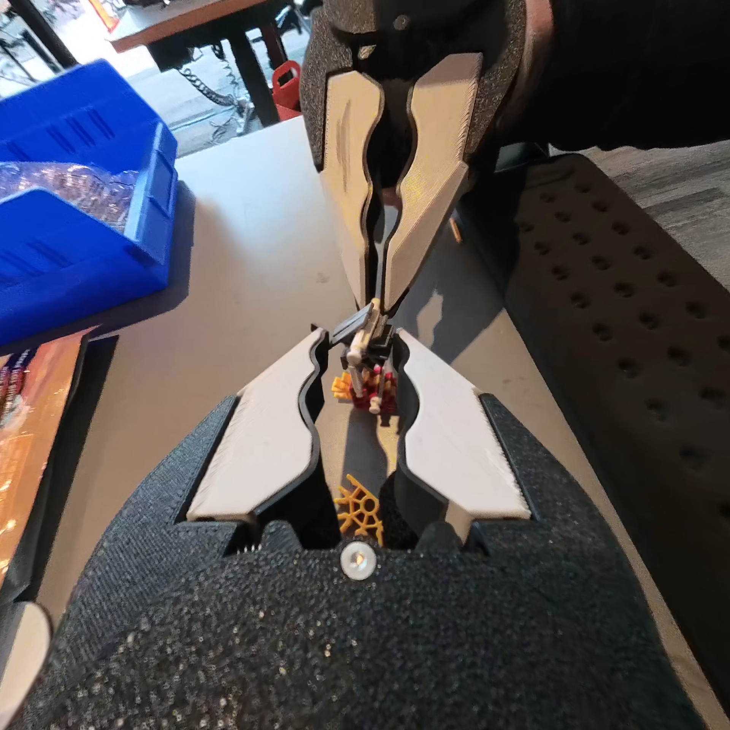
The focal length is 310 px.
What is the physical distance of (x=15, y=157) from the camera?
31.9 cm

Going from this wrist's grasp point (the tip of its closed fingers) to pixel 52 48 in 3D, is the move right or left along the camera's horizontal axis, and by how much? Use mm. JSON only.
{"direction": "left", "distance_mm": 863}

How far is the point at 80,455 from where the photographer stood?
215mm

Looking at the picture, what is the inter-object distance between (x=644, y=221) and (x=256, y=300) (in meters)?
0.266

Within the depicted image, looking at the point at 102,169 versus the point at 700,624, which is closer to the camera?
the point at 700,624

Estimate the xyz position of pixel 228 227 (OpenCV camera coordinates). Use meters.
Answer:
(-0.134, -0.135, 0.300)

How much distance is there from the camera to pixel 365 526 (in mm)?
153

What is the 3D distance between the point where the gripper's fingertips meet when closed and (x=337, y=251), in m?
0.131

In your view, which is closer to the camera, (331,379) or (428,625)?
(428,625)

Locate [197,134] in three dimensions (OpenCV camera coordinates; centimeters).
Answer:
(-112.1, -154.3, 205.0)

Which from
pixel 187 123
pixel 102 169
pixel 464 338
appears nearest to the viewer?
pixel 464 338

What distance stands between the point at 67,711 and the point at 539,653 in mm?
60

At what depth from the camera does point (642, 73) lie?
181 millimetres

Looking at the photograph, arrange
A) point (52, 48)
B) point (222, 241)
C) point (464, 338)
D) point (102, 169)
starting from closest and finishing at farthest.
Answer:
1. point (464, 338)
2. point (222, 241)
3. point (102, 169)
4. point (52, 48)

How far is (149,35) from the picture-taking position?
3.140 feet

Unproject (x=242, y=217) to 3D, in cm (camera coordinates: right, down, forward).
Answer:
(-12.2, -14.6, 30.3)

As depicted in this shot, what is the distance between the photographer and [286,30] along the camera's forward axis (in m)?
2.277

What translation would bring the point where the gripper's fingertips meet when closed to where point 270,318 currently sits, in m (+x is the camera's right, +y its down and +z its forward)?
(-0.073, -0.020, 0.085)

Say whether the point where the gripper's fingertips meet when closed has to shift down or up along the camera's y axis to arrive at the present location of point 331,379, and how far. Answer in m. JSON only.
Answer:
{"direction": "down", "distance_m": 0.025}

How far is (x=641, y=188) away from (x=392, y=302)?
1531mm

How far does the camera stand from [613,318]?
0.160m

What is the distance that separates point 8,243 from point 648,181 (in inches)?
66.09

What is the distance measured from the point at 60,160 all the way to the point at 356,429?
437 millimetres

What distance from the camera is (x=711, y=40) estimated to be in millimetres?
170

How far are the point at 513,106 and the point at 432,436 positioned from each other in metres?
0.219

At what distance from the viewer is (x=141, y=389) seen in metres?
0.230

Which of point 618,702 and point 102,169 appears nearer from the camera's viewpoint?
point 618,702
